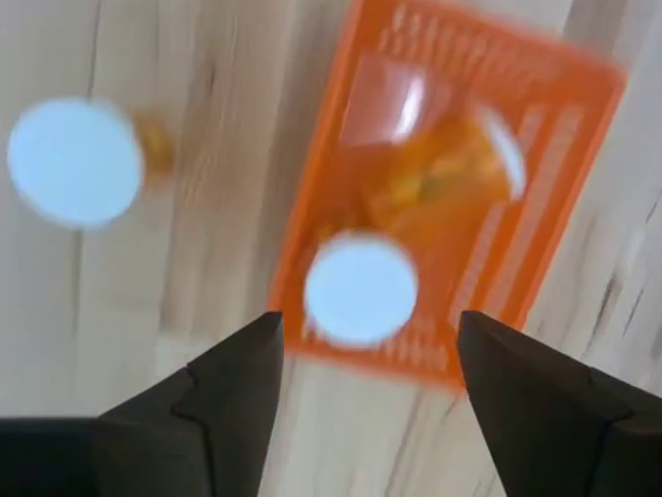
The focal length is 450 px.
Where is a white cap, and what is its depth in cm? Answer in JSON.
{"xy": [75, 156], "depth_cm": 15.7}
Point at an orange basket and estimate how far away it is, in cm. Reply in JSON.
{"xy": [428, 49], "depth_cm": 19.2}
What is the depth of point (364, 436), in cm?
27.9
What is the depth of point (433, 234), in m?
0.244
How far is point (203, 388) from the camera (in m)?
0.066
